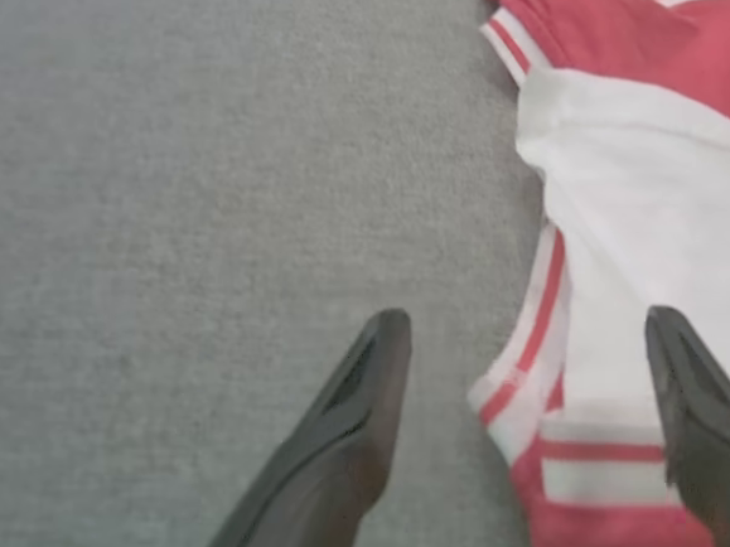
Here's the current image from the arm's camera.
farther item, pixel (330,23) vs pixel (208,358):
Pixel (330,23)
pixel (691,368) ↔ pixel (127,506) distance:
105 millimeters
pixel (96,543) distance from viewpoint:
124 millimeters
farther one between pixel (381,387) and pixel (13,334):
Pixel (13,334)
